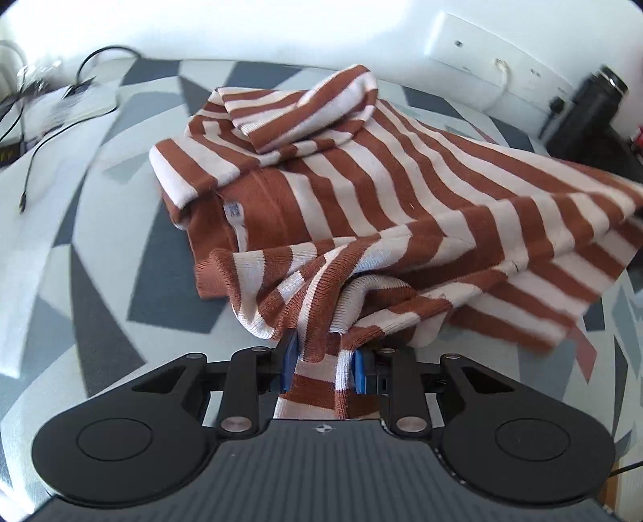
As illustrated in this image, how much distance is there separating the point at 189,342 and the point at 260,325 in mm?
63

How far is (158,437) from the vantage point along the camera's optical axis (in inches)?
1.92

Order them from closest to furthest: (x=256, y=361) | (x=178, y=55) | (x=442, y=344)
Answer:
(x=256, y=361) → (x=442, y=344) → (x=178, y=55)

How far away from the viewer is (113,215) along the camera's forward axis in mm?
207

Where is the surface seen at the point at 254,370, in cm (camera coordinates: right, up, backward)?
(-2.0, -3.1, -8.3)

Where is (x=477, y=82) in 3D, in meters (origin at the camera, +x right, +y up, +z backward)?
(0.269, 0.318, -0.400)

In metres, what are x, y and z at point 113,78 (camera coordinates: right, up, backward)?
(-0.331, 0.293, -0.312)

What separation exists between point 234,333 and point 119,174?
0.196 meters

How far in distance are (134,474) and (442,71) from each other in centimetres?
55.8

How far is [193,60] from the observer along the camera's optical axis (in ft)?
1.193

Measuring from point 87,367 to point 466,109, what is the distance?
23.84 inches

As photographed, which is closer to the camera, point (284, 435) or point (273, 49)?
point (284, 435)

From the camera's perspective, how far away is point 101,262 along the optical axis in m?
0.185

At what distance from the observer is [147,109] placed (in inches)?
11.22

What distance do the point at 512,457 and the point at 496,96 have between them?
1.905 ft

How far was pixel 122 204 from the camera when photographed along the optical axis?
0.703 feet

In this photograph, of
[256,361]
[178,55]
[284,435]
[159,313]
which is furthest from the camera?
[178,55]

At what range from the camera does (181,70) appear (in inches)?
13.53

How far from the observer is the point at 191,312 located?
184 mm

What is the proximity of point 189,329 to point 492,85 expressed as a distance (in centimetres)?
57.3

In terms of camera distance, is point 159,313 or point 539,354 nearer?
point 159,313

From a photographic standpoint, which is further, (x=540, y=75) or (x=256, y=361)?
(x=540, y=75)

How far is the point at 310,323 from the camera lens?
13.2 cm
